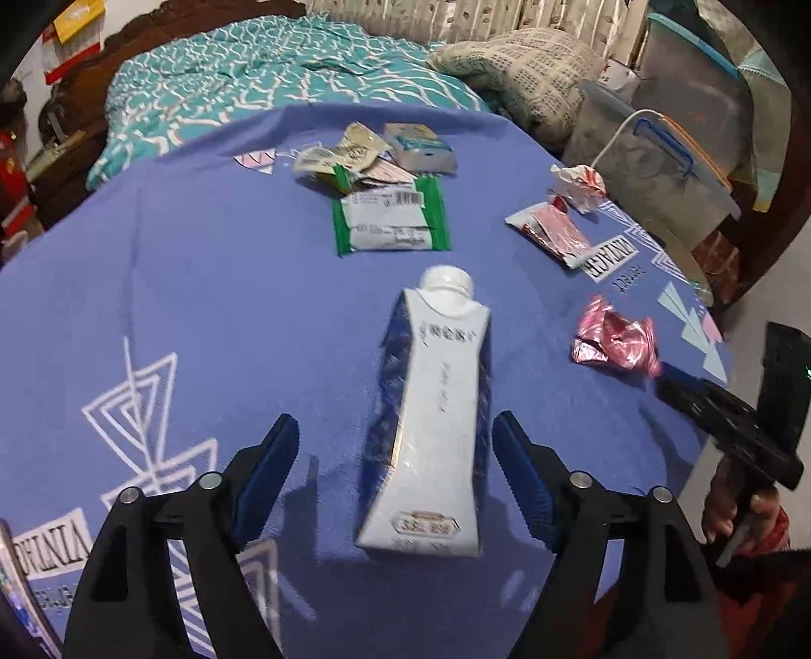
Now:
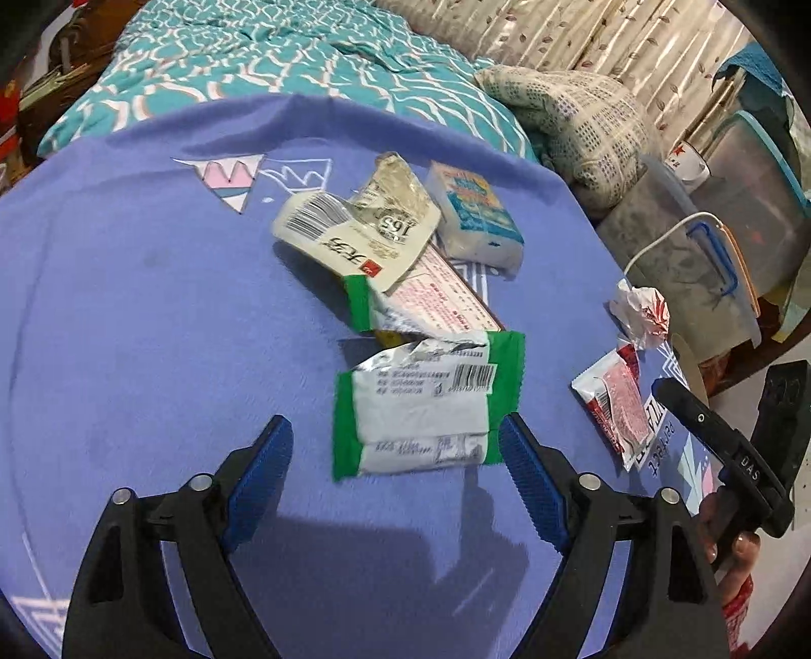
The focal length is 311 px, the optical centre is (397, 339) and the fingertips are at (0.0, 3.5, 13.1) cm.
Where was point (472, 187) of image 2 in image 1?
[412, 130]
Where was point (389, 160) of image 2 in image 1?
[352, 126]
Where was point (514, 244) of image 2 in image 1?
[444, 152]
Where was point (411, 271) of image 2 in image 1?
[370, 168]
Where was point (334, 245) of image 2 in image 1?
[326, 164]
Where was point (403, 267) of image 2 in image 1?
[364, 166]
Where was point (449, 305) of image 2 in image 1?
[395, 178]
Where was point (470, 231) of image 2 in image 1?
[410, 150]
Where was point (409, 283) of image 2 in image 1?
[369, 172]
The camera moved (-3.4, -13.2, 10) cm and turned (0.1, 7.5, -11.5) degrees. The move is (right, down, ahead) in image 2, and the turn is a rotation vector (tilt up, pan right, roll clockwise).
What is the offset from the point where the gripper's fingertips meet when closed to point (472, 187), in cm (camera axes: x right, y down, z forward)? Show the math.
Same point in image 1: (412, 130)
Lens distortion: too large to triangulate
Estimated depth ≈ 23.8 cm
Right of the camera ≈ 6.4 cm
Down from the camera ≈ -13.0 cm
From the fingertips = (right, down, depth) - fingertips = (6.4, -13.0, 23.8) - (0.0, 3.5, 13.1) = (6.4, -16.5, 10.7) cm
Would closing now pinch that exact spot? no
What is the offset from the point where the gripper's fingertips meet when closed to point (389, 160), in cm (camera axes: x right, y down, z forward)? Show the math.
Same point in image 1: (352, 126)
Lens distortion: too large to triangulate
Estimated depth ≈ 19.3 cm
Right of the camera ≈ -0.5 cm
Down from the camera ≈ -12.6 cm
From the fingertips = (right, down, depth) - fingertips = (-0.5, -12.6, 19.3) - (0.0, 3.5, 13.1) = (-0.5, -16.1, 6.2) cm
Would closing now pinch that exact spot? no
